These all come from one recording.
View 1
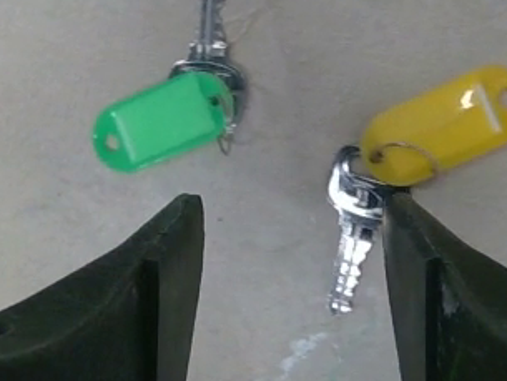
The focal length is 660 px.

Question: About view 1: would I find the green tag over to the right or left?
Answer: left

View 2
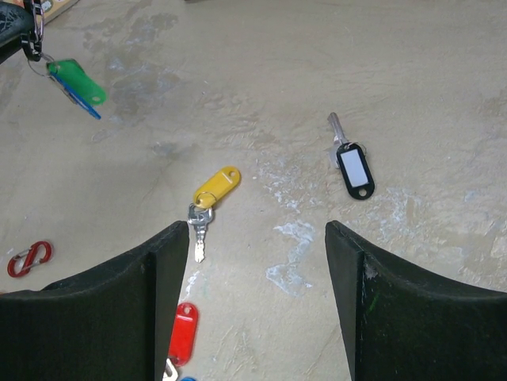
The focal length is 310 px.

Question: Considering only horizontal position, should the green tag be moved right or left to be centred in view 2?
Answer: right

